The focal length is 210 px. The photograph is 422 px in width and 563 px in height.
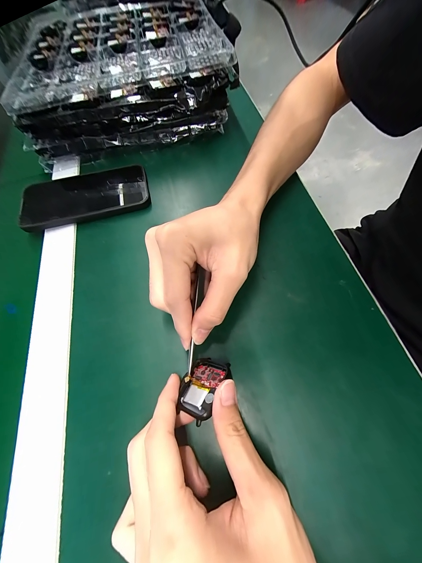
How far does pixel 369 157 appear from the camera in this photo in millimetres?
1194

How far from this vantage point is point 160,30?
30.0 cm

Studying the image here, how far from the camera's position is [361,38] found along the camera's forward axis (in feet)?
0.773

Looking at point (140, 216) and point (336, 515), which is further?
point (140, 216)

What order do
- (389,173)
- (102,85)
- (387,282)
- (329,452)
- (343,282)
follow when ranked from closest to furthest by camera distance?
(329,452), (343,282), (102,85), (387,282), (389,173)

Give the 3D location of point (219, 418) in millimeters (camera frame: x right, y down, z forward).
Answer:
(6, 91, 138)

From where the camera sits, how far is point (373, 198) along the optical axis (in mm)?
1135

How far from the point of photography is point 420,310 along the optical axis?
0.296 m

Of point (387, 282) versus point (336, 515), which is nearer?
point (336, 515)

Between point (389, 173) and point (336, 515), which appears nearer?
point (336, 515)

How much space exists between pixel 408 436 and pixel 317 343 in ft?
0.282

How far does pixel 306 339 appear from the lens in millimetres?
195

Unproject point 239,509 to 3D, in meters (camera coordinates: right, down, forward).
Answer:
(0.015, 0.124, 0.112)

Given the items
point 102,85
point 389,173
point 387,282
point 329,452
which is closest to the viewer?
point 329,452

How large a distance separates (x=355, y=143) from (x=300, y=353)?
1490 millimetres

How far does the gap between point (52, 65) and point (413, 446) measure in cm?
60.3

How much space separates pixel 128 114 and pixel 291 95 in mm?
208

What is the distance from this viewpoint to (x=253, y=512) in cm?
10.9

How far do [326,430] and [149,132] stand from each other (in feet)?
1.299

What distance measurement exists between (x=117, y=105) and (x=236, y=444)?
37.3 cm

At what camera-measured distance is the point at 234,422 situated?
13.7 centimetres

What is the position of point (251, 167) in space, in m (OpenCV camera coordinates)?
(0.040, -0.114, 0.212)

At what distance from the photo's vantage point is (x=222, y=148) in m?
0.340
